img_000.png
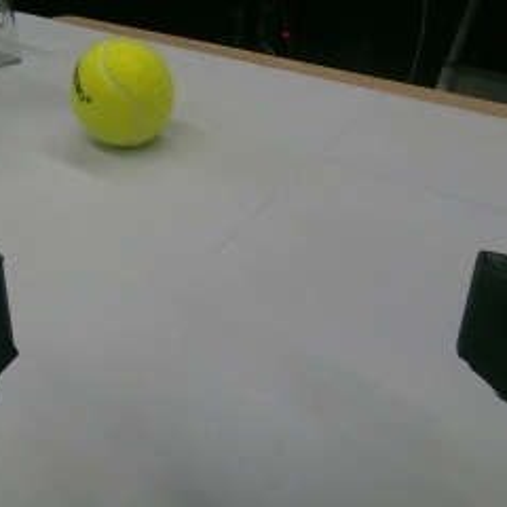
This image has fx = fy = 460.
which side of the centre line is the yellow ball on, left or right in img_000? Left.
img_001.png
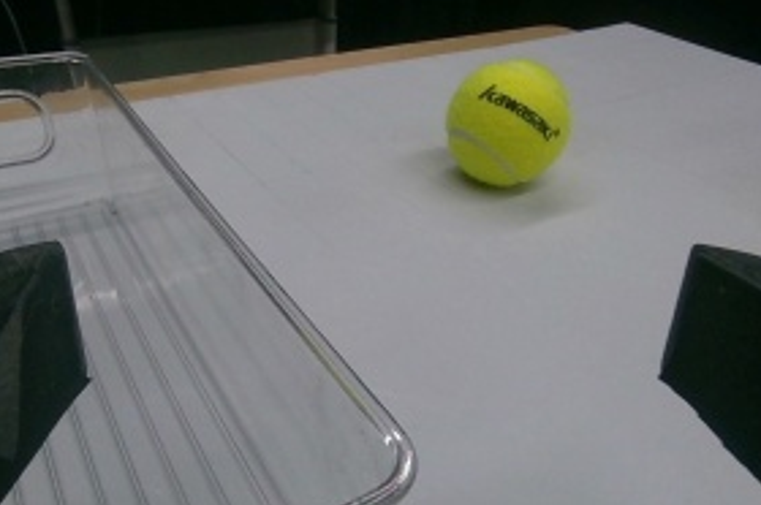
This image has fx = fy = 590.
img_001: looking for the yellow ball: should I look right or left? Right.
